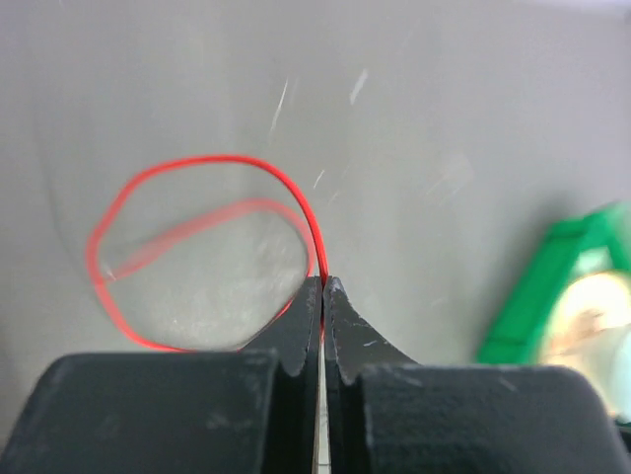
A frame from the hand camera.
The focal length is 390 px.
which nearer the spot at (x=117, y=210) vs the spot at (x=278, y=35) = the spot at (x=117, y=210)
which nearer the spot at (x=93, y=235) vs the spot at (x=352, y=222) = the spot at (x=93, y=235)
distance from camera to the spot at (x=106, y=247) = 24.8 centimetres
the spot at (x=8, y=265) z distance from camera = 22.5 centimetres
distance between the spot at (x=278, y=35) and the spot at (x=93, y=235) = 19.8 centimetres
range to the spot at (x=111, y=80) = 24.4 centimetres
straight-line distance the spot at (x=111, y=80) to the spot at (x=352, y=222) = 20.4 centimetres
